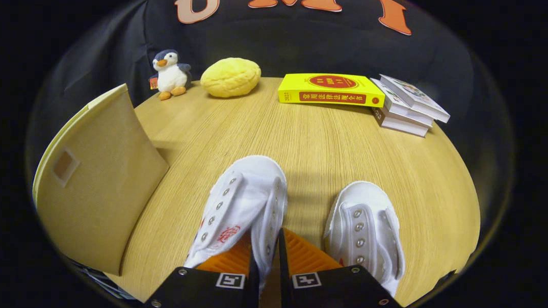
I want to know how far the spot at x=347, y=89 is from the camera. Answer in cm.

34.3 cm

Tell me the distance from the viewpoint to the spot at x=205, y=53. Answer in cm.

60.1 cm

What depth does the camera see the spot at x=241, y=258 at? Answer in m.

0.088 m

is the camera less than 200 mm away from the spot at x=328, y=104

no

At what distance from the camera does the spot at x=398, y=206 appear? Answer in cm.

19.3 cm

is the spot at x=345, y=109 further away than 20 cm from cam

yes

